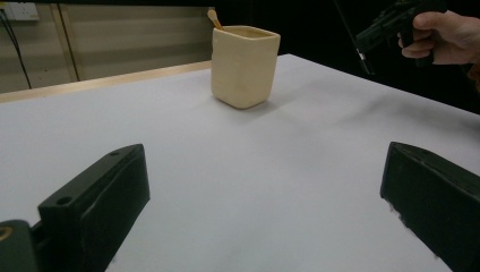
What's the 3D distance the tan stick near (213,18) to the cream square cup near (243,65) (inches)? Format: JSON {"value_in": 3.2}
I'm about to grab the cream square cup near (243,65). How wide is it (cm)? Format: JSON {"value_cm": 9.6}
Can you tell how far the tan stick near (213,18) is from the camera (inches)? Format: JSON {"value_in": 13.8}
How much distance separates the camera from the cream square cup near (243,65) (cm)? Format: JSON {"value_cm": 34.4}
